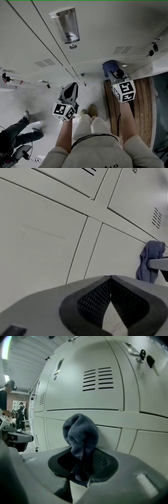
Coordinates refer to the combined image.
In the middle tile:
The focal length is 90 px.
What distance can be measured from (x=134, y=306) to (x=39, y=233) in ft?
0.467

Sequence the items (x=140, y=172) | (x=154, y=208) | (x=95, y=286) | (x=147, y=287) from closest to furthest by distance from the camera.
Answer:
(x=147, y=287), (x=95, y=286), (x=140, y=172), (x=154, y=208)

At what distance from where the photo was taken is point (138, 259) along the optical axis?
0.226 meters

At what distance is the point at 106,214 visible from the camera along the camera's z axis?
0.151m

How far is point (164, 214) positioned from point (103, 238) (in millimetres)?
317

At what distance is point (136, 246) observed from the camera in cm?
20.7

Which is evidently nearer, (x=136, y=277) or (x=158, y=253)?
(x=158, y=253)

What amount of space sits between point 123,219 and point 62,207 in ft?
0.416

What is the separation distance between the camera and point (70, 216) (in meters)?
0.132

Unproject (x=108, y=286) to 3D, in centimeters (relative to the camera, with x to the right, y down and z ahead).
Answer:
(2.9, 4.4, 10.9)

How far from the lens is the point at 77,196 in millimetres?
124

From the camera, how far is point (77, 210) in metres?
0.132

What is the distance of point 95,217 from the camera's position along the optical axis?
0.476 ft

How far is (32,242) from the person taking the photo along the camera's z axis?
0.413ft

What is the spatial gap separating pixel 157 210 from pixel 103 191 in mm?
233

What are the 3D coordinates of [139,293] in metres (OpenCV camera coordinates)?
(0.043, 0.037, 0.063)

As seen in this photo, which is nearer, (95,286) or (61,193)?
(95,286)
